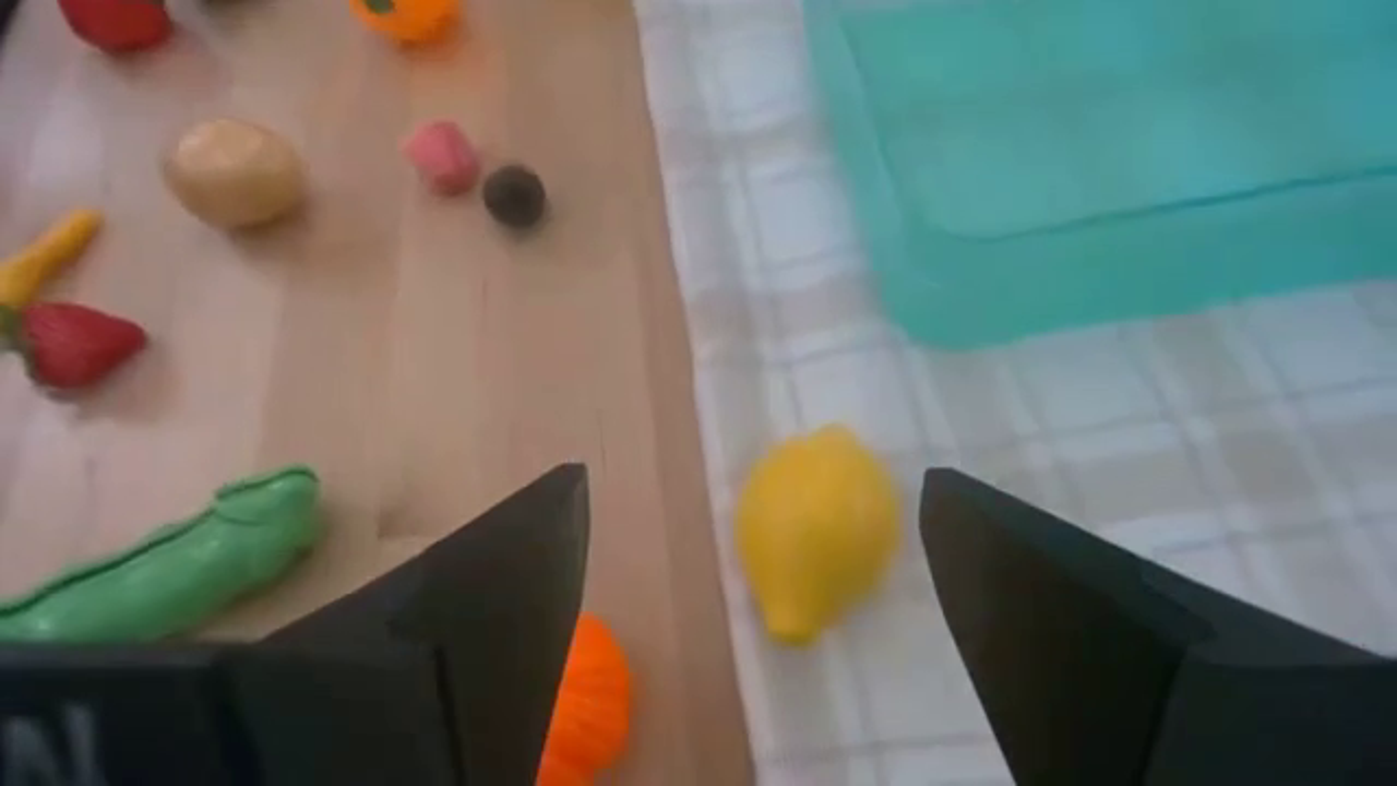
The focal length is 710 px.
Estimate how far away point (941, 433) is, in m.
0.221
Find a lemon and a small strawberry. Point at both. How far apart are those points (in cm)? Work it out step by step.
Lemon: at (817, 505), depth ~ 17.6 cm
Small strawberry: at (75, 341), depth ~ 25.7 cm
Difference in the image plane ~ 26.3 cm
Depth difference = 25.7 - 17.6 = 8.1 cm
Straight-line distance = sqrt(difference in the image plane**2 + depth difference**2) = sqrt(26.3**2 + 8.1**2) = 27.5 cm
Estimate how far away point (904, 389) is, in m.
0.230
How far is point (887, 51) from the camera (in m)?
0.296
